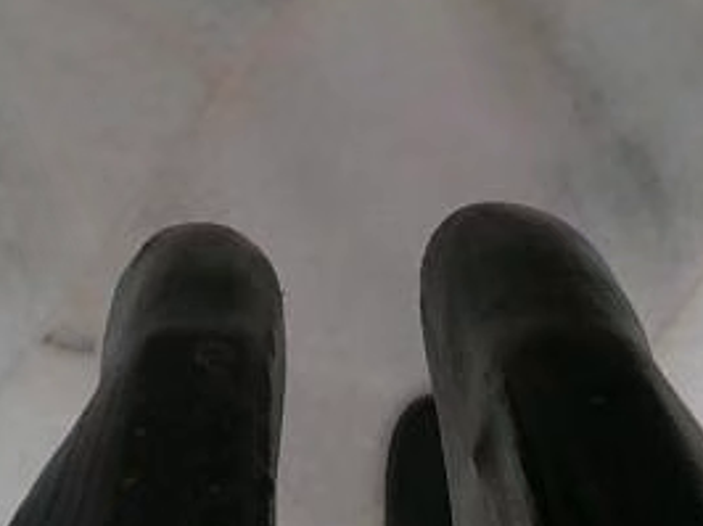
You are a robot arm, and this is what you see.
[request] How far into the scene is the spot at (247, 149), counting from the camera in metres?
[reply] 0.644
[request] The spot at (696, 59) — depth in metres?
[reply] 0.678
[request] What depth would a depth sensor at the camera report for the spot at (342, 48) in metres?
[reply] 0.651
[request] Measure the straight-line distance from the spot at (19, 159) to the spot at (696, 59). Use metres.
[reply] 0.418
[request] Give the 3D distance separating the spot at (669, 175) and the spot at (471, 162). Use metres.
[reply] 0.123
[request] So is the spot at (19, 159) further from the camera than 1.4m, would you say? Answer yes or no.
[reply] no
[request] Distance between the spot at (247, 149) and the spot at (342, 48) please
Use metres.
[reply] 0.084
